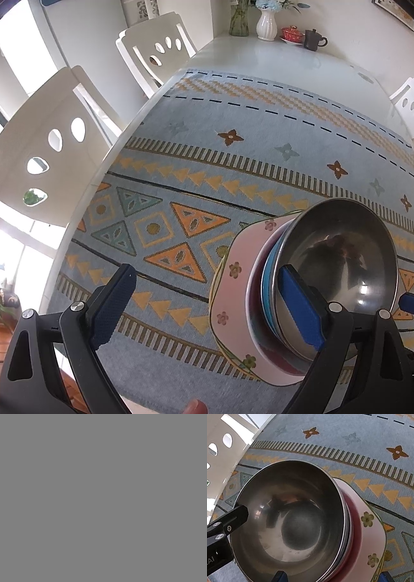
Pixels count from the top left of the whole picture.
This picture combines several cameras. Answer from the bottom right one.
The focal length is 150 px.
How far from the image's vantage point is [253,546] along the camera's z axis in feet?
0.466

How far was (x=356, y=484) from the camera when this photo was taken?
242 mm

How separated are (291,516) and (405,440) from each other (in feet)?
0.874

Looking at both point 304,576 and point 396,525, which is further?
point 396,525

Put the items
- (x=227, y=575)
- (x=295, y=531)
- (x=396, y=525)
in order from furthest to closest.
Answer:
(x=227, y=575), (x=396, y=525), (x=295, y=531)

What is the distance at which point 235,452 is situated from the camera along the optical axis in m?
0.477

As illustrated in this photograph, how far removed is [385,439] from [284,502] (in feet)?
0.776

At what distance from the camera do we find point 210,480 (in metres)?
0.437

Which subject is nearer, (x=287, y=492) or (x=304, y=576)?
(x=304, y=576)

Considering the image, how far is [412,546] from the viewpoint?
0.173 m

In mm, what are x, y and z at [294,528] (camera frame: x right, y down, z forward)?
(-16, 30, 151)

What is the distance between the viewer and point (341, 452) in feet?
0.919

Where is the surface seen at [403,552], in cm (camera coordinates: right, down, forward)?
(13.2, 7.3, 17.5)

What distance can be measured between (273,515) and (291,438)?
25.1 cm

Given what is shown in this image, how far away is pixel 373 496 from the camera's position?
22.4 cm

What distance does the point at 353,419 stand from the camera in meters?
0.312

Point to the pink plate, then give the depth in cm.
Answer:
[369, 581], 14.2 cm
